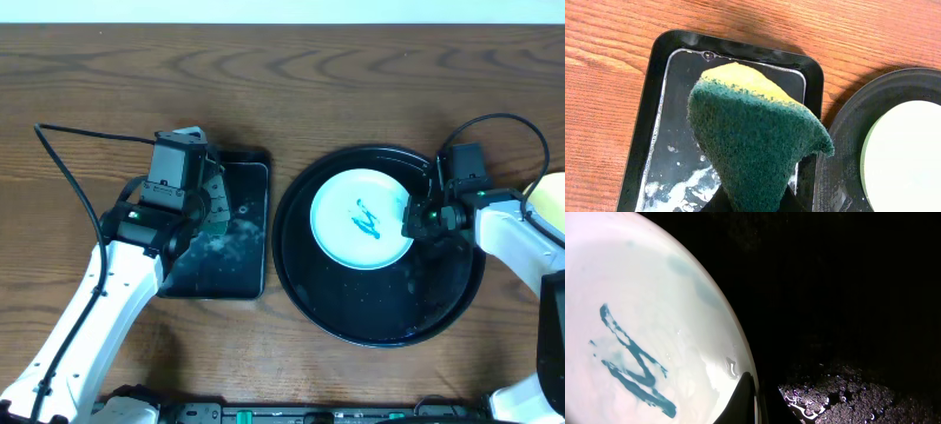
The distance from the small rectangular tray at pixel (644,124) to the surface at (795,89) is 18 cm.
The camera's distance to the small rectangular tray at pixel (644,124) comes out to 20 cm.
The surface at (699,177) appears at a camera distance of 22 cm.
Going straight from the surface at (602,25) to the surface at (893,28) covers 41 cm.
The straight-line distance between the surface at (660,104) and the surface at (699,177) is 10 cm.
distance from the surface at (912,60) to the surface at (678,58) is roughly 34 cm
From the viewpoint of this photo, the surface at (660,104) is 22 cm away.
